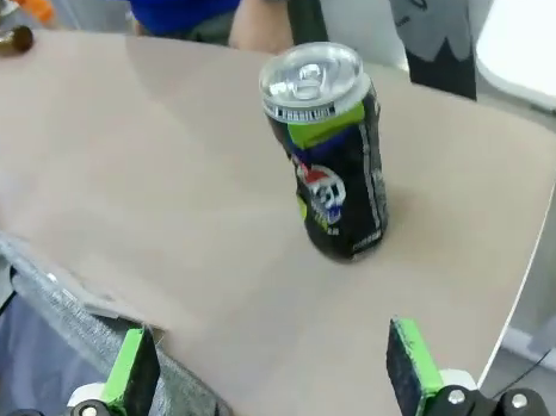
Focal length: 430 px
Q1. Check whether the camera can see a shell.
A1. No

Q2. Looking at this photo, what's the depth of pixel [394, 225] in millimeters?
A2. 295 mm

